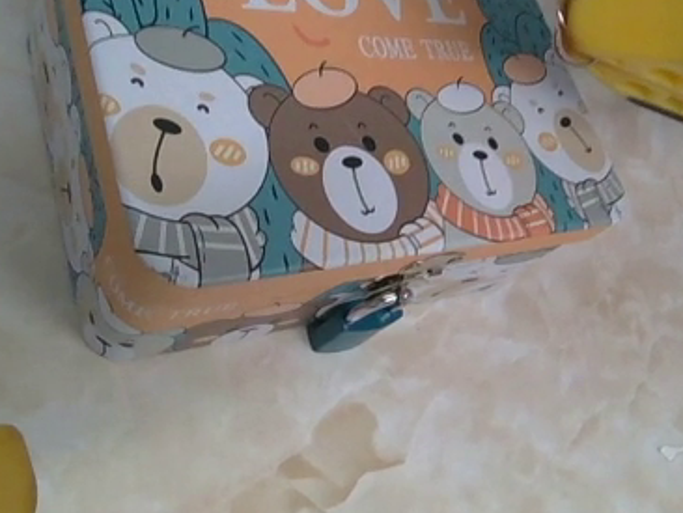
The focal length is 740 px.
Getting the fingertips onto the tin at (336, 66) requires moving 0.5 in to the left, 0.5 in up and 5.6 in forward.
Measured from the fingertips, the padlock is 5.5 in away.
